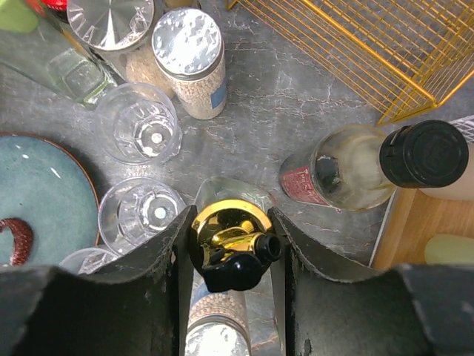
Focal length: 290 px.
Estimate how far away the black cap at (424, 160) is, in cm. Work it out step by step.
True size ≈ 2.9 cm
Edges: (423, 122), (425, 187)
Size in pixels = √((425 − 423)² + (187 − 122)²) = 65 px
Distance = focal length × true size / size in pixels = 290 × 2.9 / 65 = 12.9 cm
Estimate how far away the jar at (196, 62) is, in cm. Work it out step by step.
True size ≈ 5.2 cm
Edges: (163, 71), (224, 56)
Size in pixels = √((224 − 163)² + (71 − 56)²) = 63 px
Distance = focal length × true size / size in pixels = 290 × 5.2 / 63 = 23.9 cm
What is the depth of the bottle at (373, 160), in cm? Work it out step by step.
True size ≈ 5.5 cm
Edges: (371, 127), (376, 205)
Size in pixels = √((376 − 371)² + (205 − 127)²) = 78 px
Distance = focal length × true size / size in pixels = 290 × 5.5 / 78 = 20.4 cm
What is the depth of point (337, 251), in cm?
37.6
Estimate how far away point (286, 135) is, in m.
0.380
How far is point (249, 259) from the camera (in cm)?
9.2
